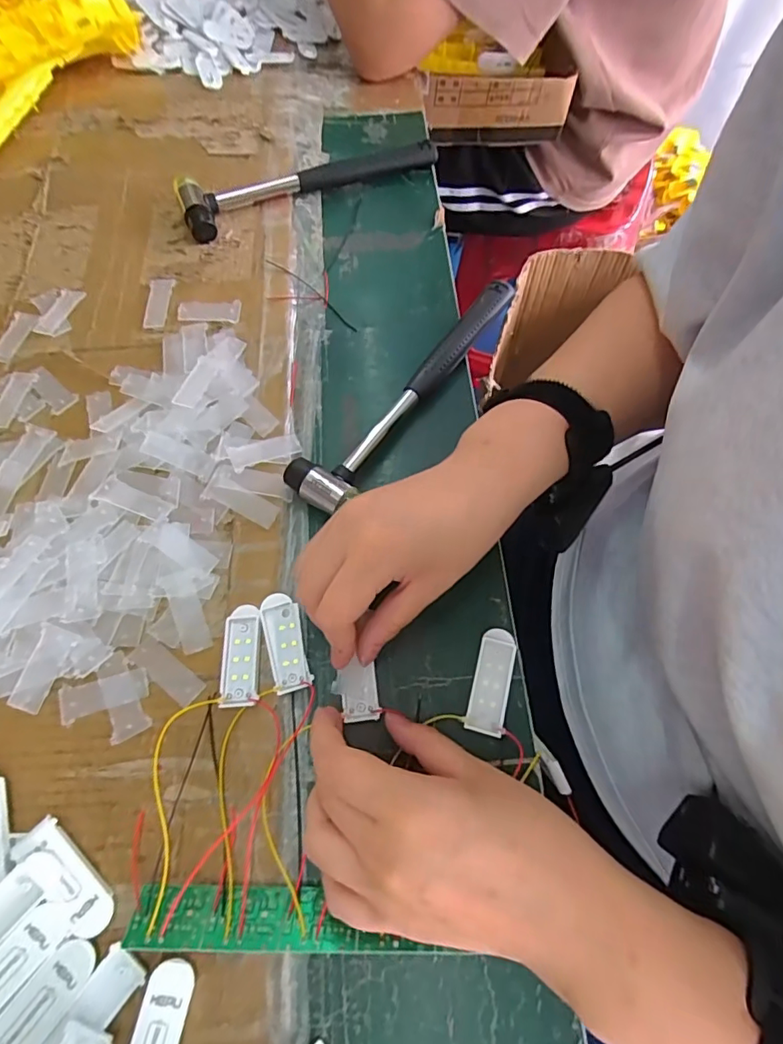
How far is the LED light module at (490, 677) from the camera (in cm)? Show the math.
Edges: (504, 630), (482, 734)
True size parallel to the image plane ≈ 6.1 cm
Size in the image = √((504 − 482)² + (734 − 630)²) = 106 px
Focal length ≈ 510 px
Depth = focal length × true size ÷ size in the image = 510 × 6.1 ÷ 106 = 29.3 cm
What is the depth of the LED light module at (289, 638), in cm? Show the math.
Edges: (274, 593), (294, 692)
True size parallel to the image plane ≈ 5.9 cm
Size in the image = √((294 − 274)² + (692 − 593)²) = 101 px
Depth = focal length × true size ÷ size in the image = 510 × 5.9 ÷ 101 = 29.8 cm
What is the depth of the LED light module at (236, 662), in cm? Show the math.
Edges: (242, 605), (237, 708)
True size parallel to the image plane ≈ 6.0 cm
Size in the image = √((242 − 237)² + (708 − 605)²) = 103 px
Depth = focal length × true size ÷ size in the image = 510 × 6.0 ÷ 103 = 29.7 cm
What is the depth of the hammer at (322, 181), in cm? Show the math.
Edges: (179, 202), (437, 159)
True size parallel to the image plane ≈ 23.2 cm
Size in the image = √((437 − 179)² + (202 − 159)²) = 262 px
Depth = focal length × true size ÷ size in the image = 510 × 23.2 ÷ 262 = 45.2 cm
